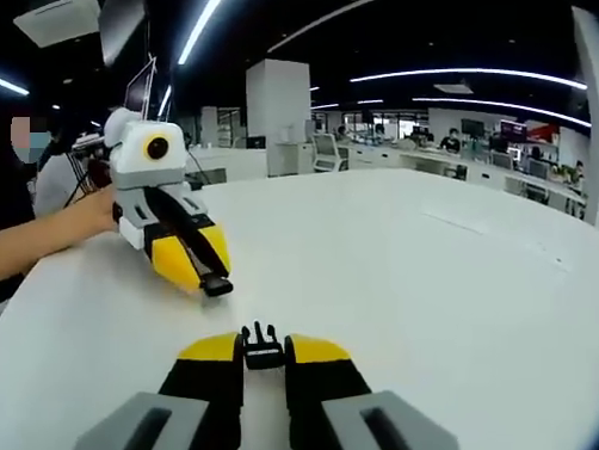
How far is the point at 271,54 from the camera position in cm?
428.0

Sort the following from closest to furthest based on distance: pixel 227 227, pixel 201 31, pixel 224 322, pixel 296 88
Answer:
pixel 224 322 → pixel 227 227 → pixel 201 31 → pixel 296 88

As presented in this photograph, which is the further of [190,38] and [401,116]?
[401,116]

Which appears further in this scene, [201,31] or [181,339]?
[201,31]

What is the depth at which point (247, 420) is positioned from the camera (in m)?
0.09

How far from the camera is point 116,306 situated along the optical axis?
154mm

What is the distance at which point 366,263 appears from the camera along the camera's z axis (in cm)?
23.1

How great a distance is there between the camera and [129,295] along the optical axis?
0.17m

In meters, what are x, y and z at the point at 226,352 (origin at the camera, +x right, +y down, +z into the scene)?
(-0.029, 0.053, 0.089)

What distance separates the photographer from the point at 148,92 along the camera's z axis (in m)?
0.60

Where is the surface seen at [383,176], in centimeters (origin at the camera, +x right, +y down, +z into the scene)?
(27.0, -15.4, 75.5)

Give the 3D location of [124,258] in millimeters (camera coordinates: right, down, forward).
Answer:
(-195, 38, 230)

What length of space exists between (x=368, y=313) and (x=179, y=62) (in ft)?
17.99

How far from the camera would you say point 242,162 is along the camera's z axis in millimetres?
2035

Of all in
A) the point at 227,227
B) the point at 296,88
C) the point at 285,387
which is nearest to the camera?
the point at 285,387

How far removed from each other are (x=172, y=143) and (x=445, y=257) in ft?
0.96

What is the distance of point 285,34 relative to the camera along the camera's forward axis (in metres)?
3.44

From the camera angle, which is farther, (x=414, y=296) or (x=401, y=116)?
(x=401, y=116)

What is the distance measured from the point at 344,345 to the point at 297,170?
13.691ft

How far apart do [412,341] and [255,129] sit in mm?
5160

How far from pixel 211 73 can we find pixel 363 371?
6225 millimetres

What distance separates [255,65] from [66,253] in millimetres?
5395

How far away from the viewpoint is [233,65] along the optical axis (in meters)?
4.57
